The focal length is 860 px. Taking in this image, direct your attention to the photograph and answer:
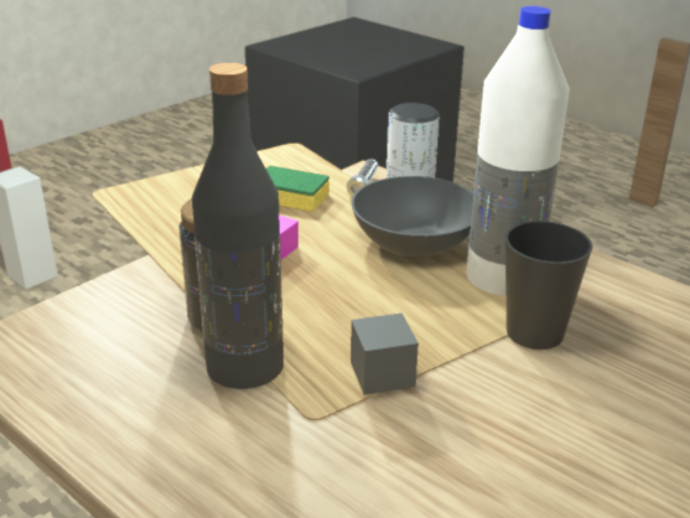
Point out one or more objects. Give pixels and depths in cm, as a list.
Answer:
- cup (541, 281): 82.8 cm
- can (413, 140): 111.9 cm
- bowl (414, 215): 110.9 cm
- cube (383, 353): 79.8 cm

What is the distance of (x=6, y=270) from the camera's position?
252.7cm

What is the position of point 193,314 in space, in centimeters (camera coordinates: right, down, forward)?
(-15.5, 5.6, 89.2)

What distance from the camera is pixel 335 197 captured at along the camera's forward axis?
3.859 feet

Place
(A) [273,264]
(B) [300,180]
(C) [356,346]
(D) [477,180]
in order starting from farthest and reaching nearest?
(B) [300,180]
(D) [477,180]
(C) [356,346]
(A) [273,264]

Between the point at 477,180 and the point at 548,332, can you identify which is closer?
the point at 548,332

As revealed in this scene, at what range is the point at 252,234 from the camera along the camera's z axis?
74.3cm

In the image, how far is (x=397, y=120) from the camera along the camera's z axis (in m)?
1.116

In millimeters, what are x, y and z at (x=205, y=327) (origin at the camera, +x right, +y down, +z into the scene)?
(-130, 64, 810)

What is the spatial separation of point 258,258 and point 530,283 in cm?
27.0

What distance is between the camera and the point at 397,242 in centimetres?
99.0

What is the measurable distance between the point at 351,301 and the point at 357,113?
3.905 feet

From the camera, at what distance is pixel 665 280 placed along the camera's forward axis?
100.3cm

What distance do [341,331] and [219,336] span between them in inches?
6.11

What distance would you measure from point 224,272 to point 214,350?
9.2cm

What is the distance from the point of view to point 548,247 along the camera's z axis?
0.894 metres

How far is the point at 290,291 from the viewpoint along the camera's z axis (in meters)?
0.971

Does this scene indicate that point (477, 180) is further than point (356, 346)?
Yes
